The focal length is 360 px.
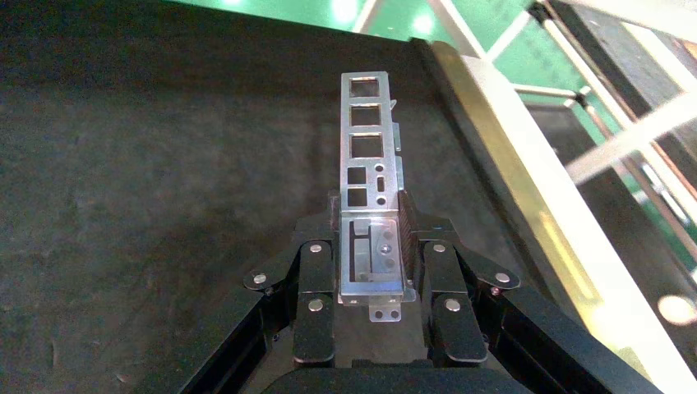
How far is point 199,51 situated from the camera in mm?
243

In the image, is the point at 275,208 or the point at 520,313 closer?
the point at 520,313

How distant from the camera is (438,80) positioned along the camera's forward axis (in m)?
0.370

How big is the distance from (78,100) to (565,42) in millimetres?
1138

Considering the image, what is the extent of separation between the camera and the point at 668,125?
471mm

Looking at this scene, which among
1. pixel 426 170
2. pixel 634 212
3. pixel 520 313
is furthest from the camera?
pixel 634 212

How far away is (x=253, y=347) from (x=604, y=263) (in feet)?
1.384

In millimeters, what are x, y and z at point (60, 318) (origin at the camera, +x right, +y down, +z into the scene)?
(-117, 47, 143)

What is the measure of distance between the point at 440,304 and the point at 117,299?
140mm

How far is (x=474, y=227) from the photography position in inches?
11.39

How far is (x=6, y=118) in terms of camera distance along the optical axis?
0.552 feet

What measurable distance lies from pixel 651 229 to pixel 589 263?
1159mm

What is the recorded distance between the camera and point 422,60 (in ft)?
1.239

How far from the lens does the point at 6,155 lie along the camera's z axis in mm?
161

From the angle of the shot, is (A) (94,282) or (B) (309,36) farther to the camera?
(B) (309,36)

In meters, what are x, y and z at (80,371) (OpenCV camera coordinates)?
(-0.105, 0.067, 0.139)

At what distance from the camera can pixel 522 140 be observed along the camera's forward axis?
0.447 m

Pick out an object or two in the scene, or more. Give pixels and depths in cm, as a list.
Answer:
- black container (163, 181): 18.9 cm
